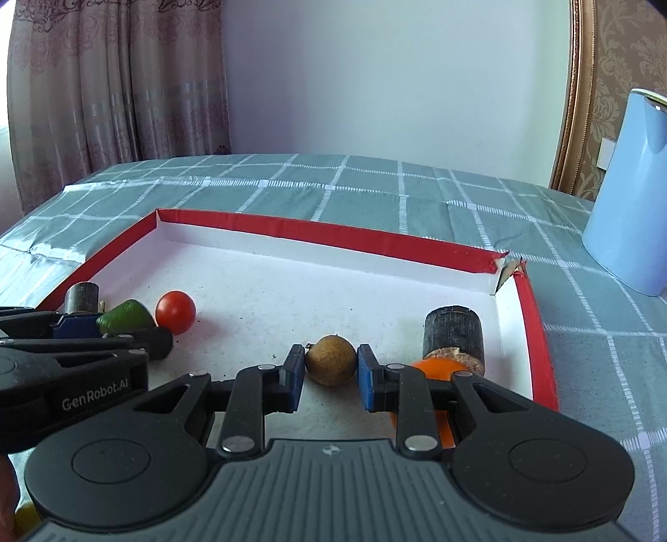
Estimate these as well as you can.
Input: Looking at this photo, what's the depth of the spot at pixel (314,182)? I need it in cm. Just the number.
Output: 39.8
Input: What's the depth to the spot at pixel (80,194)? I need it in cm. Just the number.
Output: 42.2
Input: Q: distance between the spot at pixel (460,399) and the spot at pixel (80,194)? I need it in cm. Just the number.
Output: 63.4
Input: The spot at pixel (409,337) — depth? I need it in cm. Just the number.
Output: 18.6
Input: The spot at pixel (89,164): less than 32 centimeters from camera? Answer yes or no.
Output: no
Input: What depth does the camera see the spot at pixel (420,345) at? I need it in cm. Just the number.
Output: 18.1
